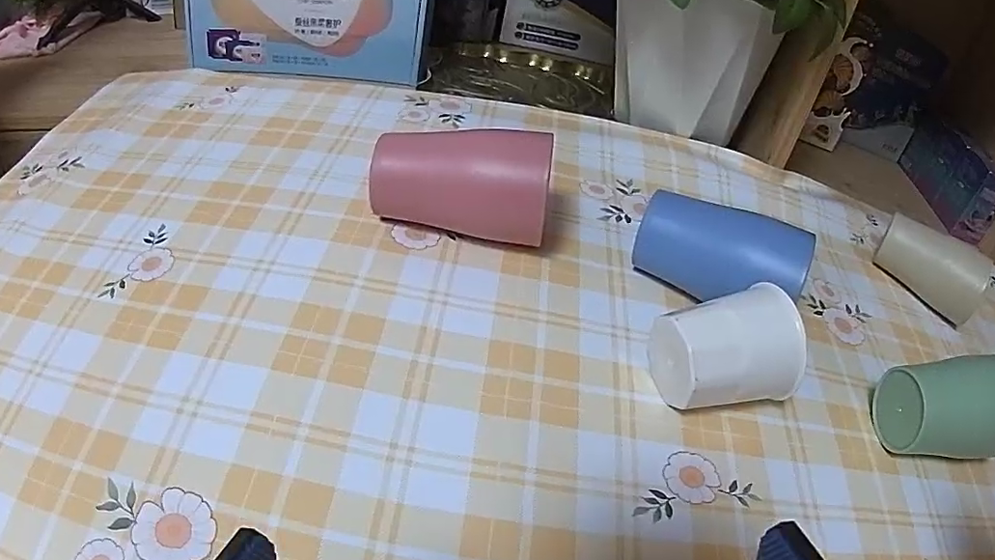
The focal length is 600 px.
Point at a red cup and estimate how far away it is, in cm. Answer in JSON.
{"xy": [477, 181], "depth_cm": 32.4}
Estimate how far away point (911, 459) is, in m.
0.316
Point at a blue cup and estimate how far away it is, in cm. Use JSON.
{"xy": [712, 250], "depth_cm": 32.8}
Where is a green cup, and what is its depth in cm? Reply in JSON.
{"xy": [959, 407], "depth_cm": 28.0}
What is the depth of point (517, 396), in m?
0.293
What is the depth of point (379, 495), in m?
0.243
